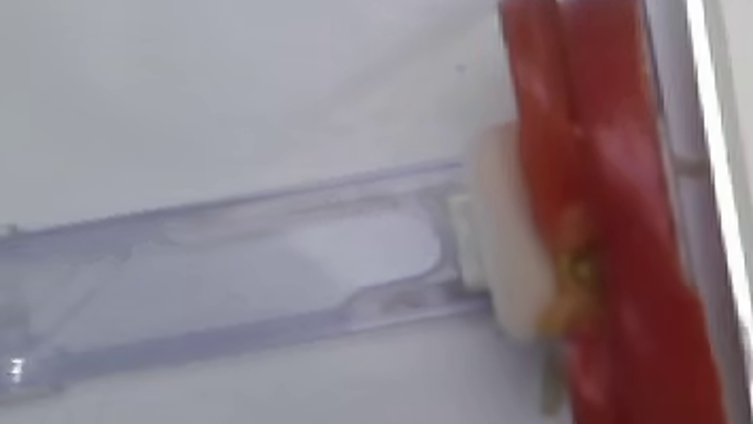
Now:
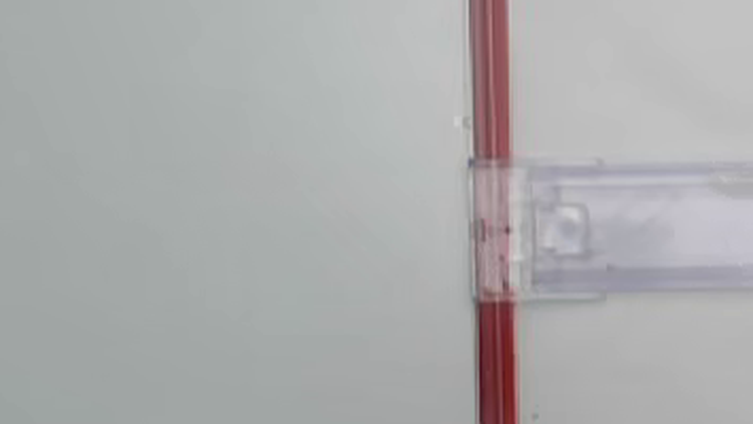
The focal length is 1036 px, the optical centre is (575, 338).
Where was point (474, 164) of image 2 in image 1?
out of view
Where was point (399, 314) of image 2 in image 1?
out of view
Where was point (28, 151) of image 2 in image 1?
out of view
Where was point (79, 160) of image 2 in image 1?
out of view
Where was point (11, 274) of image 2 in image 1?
out of view
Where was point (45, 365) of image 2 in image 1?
out of view
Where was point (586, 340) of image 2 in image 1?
out of view
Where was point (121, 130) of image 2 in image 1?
out of view
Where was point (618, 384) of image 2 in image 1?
out of view
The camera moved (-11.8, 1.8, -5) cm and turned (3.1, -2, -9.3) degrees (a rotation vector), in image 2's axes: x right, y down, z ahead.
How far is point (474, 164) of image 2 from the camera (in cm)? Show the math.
Same point in image 1: out of view, so can't triangulate
Depth by eye ≈ 28.8 cm
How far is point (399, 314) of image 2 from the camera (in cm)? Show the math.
Same point in image 1: out of view, so can't triangulate
Depth by eye ≈ 29.4 cm
